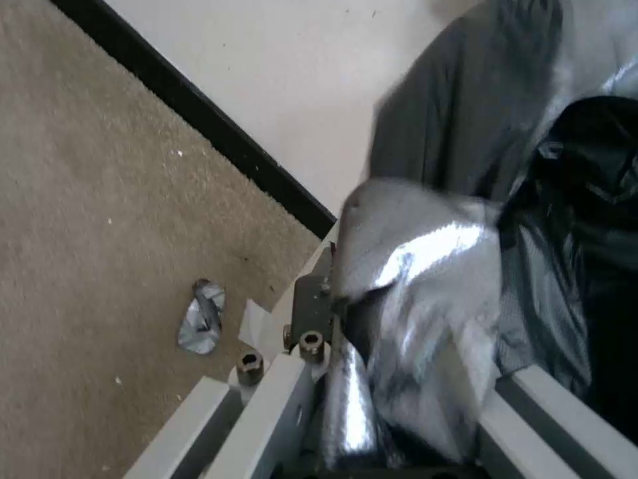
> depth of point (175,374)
approximately 40.2 cm
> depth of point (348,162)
approximately 51.7 cm
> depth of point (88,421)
approximately 33.9 cm
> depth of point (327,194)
approximately 56.5 cm
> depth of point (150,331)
approximately 40.1 cm
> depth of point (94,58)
approximately 44.9 cm
